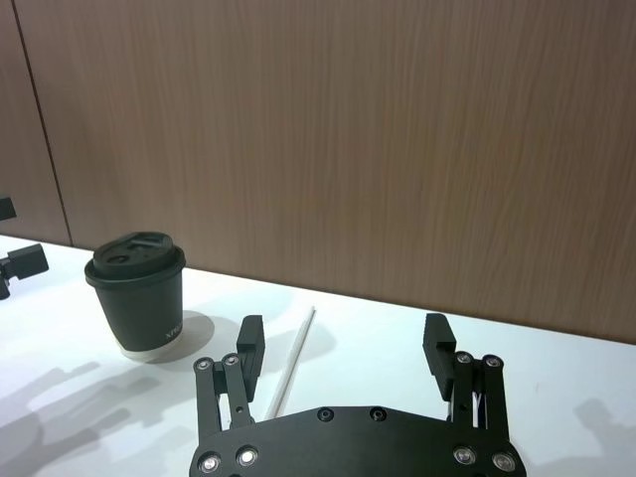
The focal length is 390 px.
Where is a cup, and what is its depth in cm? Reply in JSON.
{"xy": [133, 272], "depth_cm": 34.1}
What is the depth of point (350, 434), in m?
0.108
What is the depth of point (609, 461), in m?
0.290
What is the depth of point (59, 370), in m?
0.369
